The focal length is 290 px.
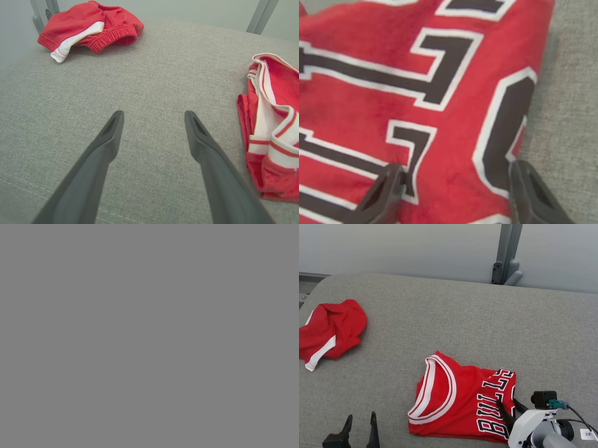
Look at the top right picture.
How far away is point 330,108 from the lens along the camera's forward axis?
0.356 ft

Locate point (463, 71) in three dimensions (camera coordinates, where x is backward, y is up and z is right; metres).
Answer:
(-0.099, 0.013, 0.005)

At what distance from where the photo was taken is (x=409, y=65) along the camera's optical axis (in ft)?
0.35

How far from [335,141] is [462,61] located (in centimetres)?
5.4

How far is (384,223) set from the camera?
3.20 inches

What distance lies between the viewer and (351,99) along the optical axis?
0.11m

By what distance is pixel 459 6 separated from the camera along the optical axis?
0.337 feet

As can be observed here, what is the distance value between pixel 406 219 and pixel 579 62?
0.270ft

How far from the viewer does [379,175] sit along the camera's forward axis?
94 mm

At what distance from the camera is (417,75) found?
104 mm

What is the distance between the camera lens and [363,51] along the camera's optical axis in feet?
0.34

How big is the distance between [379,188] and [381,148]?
0.02 m

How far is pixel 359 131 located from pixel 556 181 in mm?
71

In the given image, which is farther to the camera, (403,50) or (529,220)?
(403,50)

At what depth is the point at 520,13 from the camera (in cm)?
9.7

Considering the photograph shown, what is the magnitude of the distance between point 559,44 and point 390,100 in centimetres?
6.8

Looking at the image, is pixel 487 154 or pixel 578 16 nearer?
pixel 487 154

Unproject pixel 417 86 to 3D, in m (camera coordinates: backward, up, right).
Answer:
(-0.104, 0.009, -0.011)

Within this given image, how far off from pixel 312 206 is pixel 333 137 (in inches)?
1.02

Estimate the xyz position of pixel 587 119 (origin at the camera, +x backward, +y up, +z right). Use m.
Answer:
(-0.096, -0.003, 0.046)
